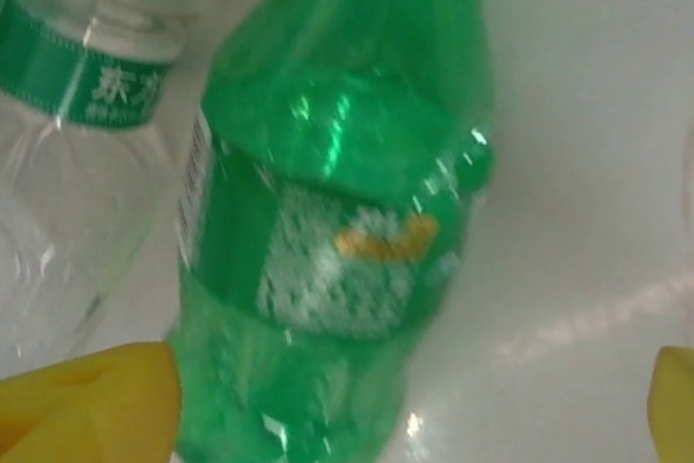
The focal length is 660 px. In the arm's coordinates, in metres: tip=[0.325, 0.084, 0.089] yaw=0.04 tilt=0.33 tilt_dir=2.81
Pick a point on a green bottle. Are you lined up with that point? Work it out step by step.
Green bottle: pixel (334, 244)
Going straight down, the gripper lands at: (509, 180)
Gap right in the picture ≈ -0.020 m
Gap up in the picture ≈ 0.008 m (measured parallel to the ground, though from here the point appears below the landing spot)
Picture right, in the arm's axes = (cos(yaw), sin(yaw)) = (cos(0.04), sin(0.04)) = (0.999, 0.040)
Picture up, in the arm's axes = (-sin(yaw), cos(yaw)) = (-0.040, 0.999)
Move = gap right × picture right + gap up × picture up = -0.020 × (0.999, 0.040) + 0.008 × (-0.040, 0.999) = (-0.020, 0.007) m
Goal = tip + move = (0.325, 0.084) + (-0.020, 0.007) = (0.305, 0.091) m
Distance to move = √((-0.020)² + 0.007²) = 0.021 m
Lined up (within 0.02 m)? 0.021 ≥ 0.02, so no
